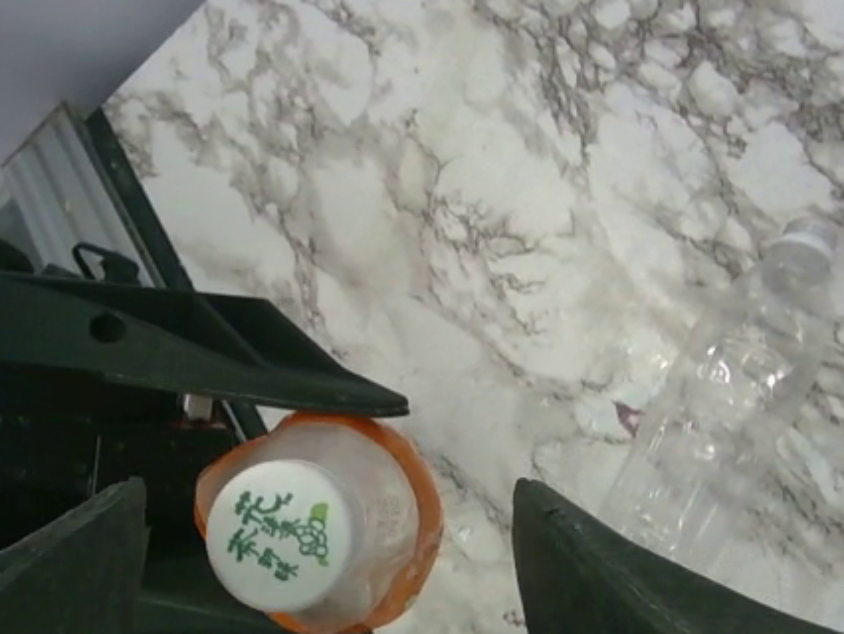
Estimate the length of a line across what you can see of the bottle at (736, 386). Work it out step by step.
Real span ≈ 6.8 cm
Endpoints: (680, 355), (793, 417)
Apparent span = √((793 - 680)² + (417 - 355)²) = 129 px
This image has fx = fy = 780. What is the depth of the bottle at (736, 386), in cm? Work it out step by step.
Depth = focal length · real span / apparent span = 780 · 6.8 / 129 = 41.1 cm
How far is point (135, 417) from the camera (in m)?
0.248
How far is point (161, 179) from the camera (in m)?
0.674
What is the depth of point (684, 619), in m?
0.078
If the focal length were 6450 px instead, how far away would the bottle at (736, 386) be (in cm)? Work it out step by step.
Depth = focal length · real span / apparent span = 6450 · 6.8 / 129 = 340.0 cm
